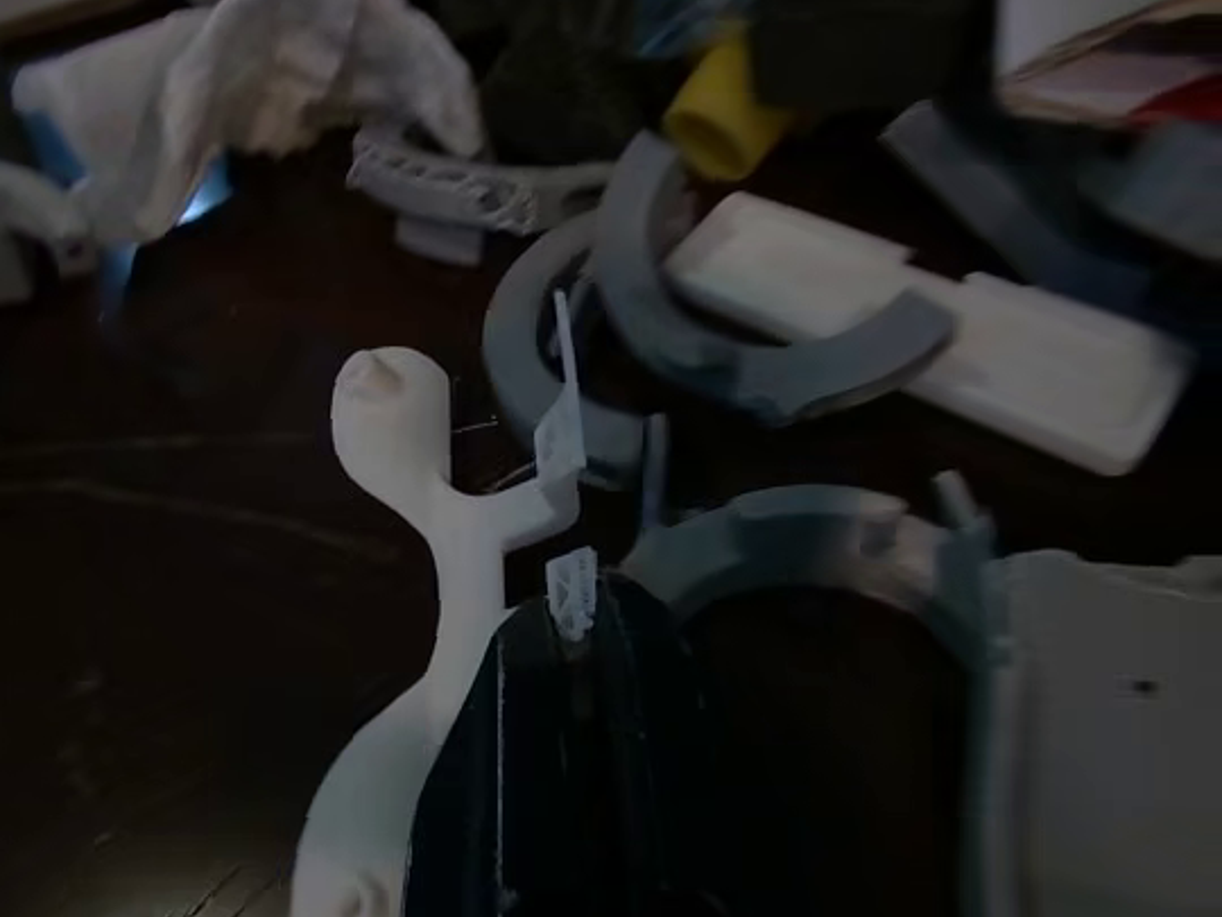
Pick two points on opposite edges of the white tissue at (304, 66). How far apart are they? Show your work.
Physical span ≈ 8.2 cm
Opposite edges: (61, 132), (439, 31)
Apparent span = √((439 − 61)² + (132 − 31)²) = 391 px
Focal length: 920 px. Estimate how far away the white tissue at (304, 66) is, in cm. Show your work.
Distance from the camera = focal length × physical span / apparent span = 920 × 8.2 / 391 = 19.3 cm
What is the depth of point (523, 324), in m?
0.148
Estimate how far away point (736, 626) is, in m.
0.123
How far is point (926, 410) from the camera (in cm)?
14.3
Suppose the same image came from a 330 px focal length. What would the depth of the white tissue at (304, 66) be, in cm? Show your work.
Distance from the camera = focal length × physical span / apparent span = 330 × 8.2 / 391 = 6.9 cm
